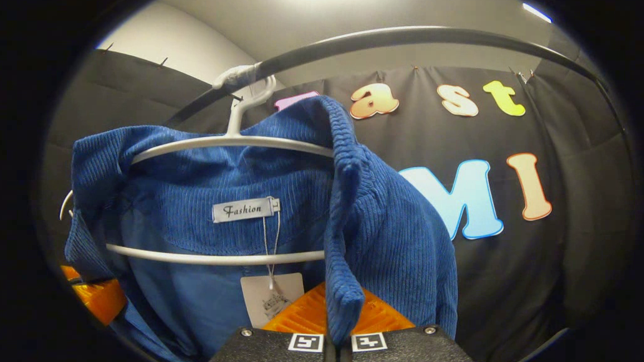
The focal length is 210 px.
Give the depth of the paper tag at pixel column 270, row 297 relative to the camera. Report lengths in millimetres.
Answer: It's roughly 123 millimetres from the lens.
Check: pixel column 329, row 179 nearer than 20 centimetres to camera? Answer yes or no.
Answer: yes
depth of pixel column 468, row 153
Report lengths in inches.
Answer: Around 23.3 inches.
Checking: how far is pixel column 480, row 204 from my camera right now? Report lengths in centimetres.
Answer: Looks like 51.4 centimetres.
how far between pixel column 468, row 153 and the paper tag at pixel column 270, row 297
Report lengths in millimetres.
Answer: Just about 777 millimetres.
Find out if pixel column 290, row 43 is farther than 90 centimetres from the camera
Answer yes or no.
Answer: yes
